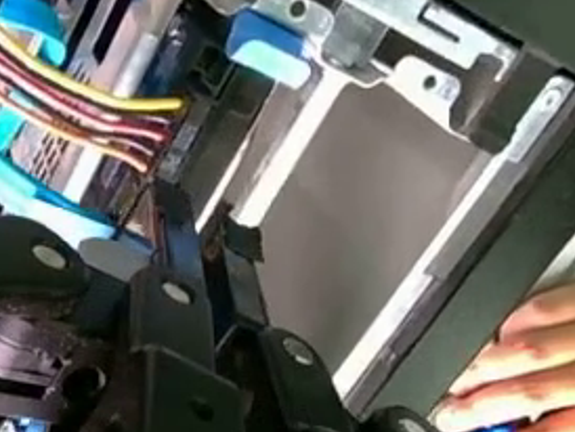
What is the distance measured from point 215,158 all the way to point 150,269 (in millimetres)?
66

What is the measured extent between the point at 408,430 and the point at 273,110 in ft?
0.284

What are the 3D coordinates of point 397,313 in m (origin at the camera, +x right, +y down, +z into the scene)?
(0.026, 0.024, 0.205)

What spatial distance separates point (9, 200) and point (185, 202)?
0.032 meters

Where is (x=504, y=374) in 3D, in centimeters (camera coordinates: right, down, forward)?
(11.1, 8.3, 45.0)

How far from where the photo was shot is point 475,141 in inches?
7.35

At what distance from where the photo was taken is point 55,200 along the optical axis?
5.90 inches

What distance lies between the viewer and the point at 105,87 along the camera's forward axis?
18.2 cm

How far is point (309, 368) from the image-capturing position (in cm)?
12.6

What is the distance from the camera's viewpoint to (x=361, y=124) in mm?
275

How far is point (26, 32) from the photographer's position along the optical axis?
0.201 metres

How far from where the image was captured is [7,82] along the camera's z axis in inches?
6.13

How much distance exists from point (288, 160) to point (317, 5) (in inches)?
1.37

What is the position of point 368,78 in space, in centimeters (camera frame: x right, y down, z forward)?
(1.6, -2.9, 18.5)

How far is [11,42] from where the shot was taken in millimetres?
150

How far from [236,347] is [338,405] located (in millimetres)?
21

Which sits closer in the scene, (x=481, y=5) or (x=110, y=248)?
(x=110, y=248)

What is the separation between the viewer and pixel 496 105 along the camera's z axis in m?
0.184
